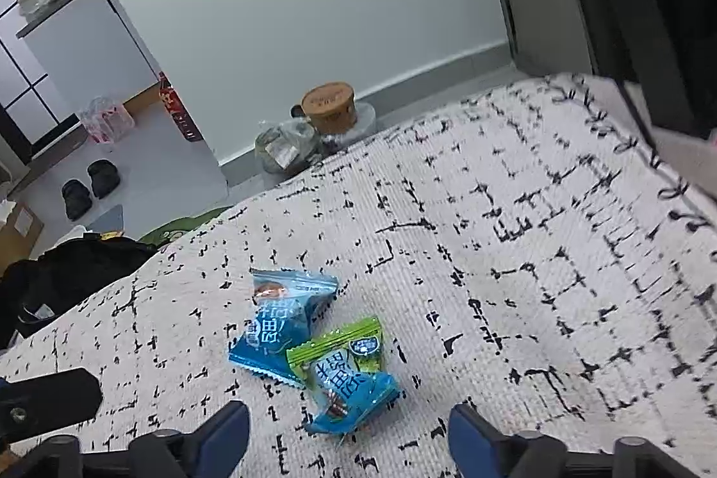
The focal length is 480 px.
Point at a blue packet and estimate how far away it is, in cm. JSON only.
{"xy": [287, 297], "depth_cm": 24.6}
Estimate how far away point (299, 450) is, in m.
0.219
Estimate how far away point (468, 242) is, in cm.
24.7
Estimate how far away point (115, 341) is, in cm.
32.4
